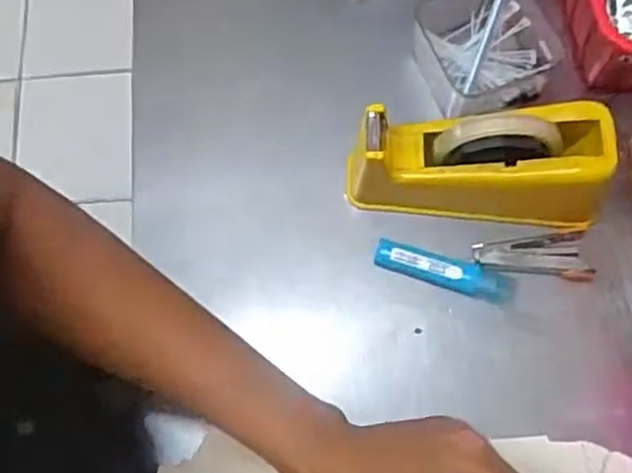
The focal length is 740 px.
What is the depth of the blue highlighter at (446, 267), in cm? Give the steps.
Edges: (374, 251), (504, 288)
Physical size ≈ 10.7 cm
Size in the image = √((504 - 374)² + (288 - 251)²) = 135 px
Depth = focal length · physical size / size in the image = 740 · 10.7 / 135 = 58.7 cm
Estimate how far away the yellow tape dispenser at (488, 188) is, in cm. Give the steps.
Edges: (347, 164), (618, 164)
Physical size ≈ 21.0 cm
Size in the image = 618 - 347 = 271 px
Depth = focal length · physical size / size in the image = 740 · 21.0 / 271 = 57.3 cm
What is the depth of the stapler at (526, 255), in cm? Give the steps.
Edges: (472, 255), (583, 256)
Physical size ≈ 8.7 cm
Size in the image = √((583 - 472)² + (256 - 255)²) = 111 px
Depth = focal length · physical size / size in the image = 740 · 8.7 / 111 = 58.0 cm
